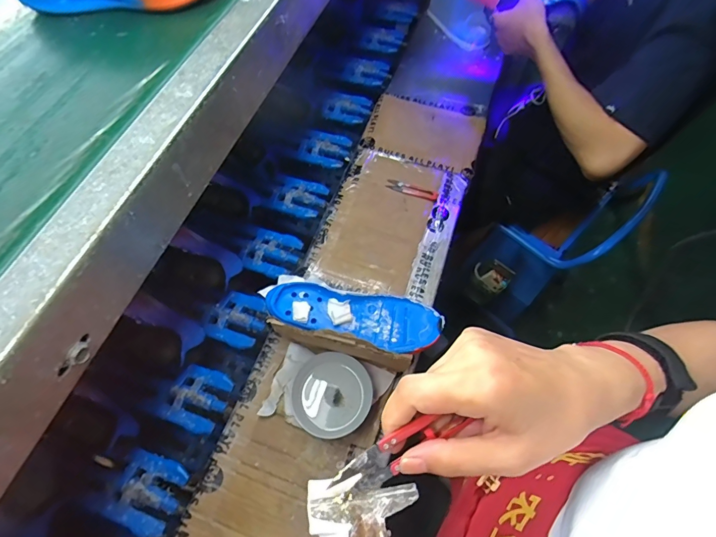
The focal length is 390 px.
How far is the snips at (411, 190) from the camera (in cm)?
77.3
